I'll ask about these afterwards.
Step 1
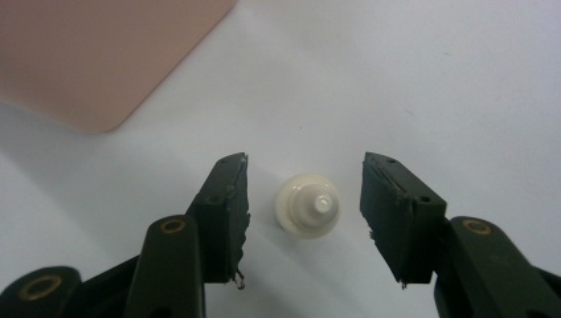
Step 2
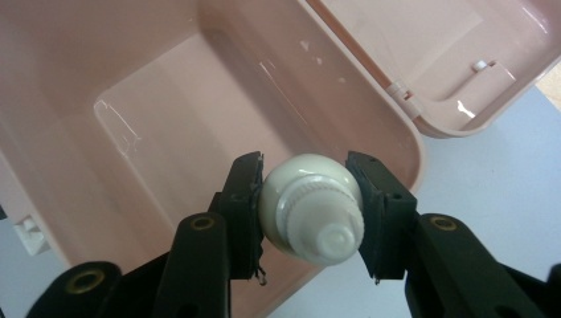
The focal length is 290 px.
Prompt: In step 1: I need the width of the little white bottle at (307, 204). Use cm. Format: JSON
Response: {"estimate_cm": 4.1}

